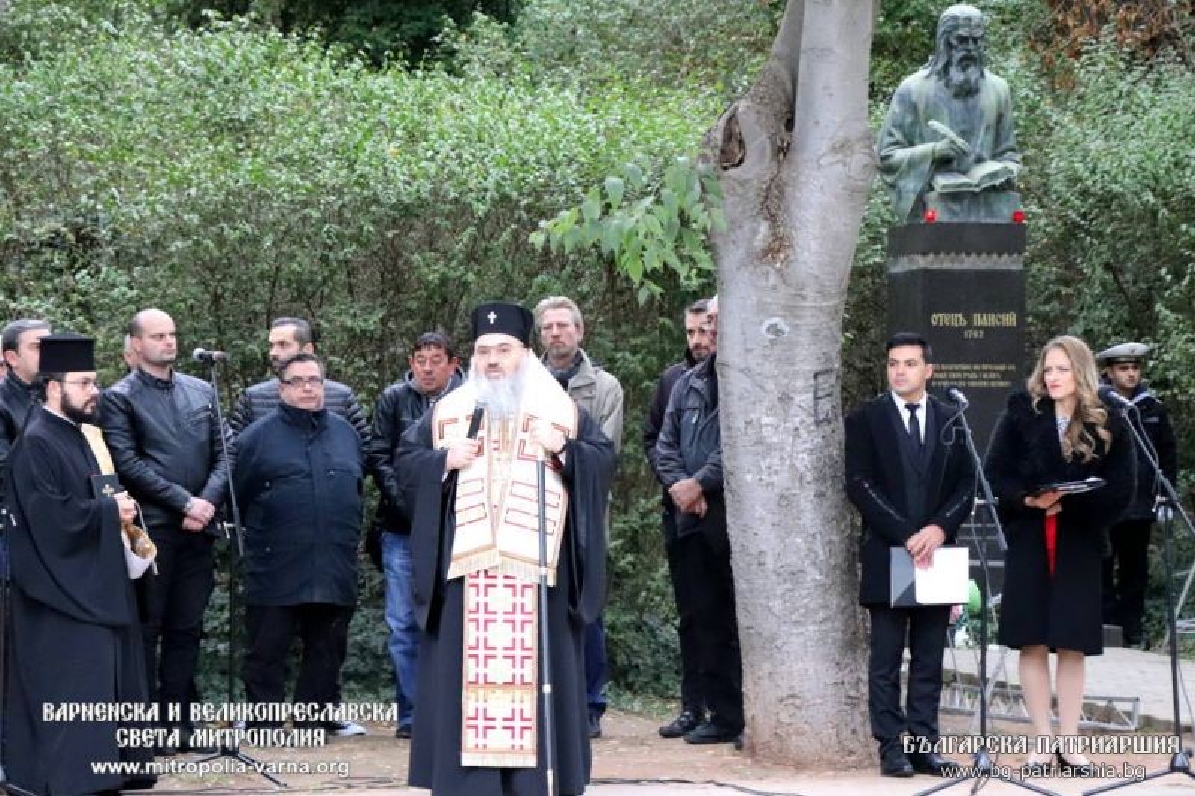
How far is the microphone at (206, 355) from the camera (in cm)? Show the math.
Opposite edges: (191, 354), (226, 359)
Real size parallel to the image plane ≈ 17.3 cm
Size in the image = √((226 - 191)² + (359 - 354)²) = 35 px
Focal length ≈ 1930 px
Distance = focal length · real size / size in the image = 1930 · 17.3 / 35 = 954.0 cm
